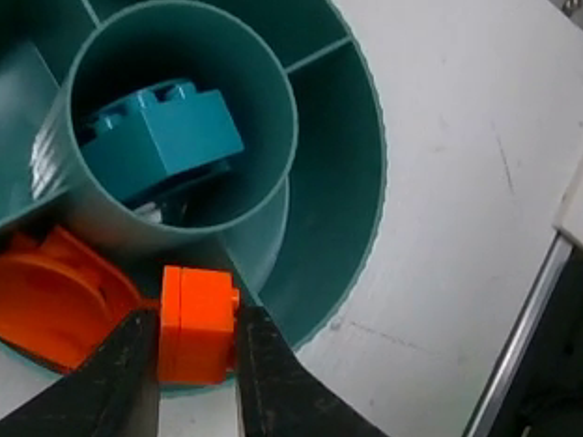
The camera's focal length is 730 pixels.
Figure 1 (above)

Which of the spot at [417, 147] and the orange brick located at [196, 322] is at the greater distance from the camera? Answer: the spot at [417, 147]
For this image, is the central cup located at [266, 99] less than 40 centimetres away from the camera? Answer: yes
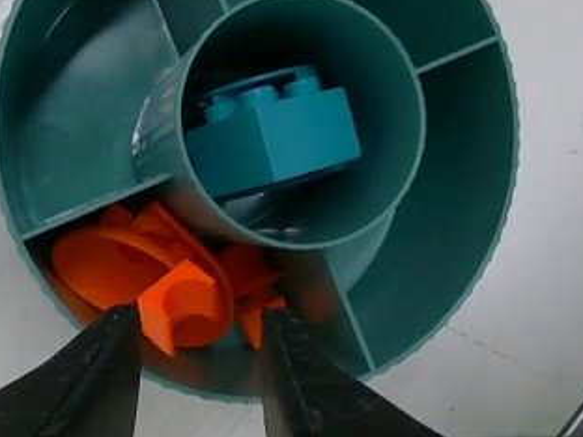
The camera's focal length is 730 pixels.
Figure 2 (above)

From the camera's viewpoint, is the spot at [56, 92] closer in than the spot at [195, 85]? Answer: no
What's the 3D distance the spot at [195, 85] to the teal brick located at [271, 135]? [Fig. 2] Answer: about 3.7 centimetres
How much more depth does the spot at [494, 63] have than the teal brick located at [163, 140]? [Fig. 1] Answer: about 20.0 centimetres
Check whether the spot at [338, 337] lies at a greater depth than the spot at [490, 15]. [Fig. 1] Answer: no
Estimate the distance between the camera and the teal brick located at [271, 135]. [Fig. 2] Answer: about 17.8 centimetres
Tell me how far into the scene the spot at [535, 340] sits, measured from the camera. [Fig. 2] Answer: about 33.4 centimetres
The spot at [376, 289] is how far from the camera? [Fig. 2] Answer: about 25.8 centimetres
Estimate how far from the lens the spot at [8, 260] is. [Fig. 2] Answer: about 26.4 centimetres
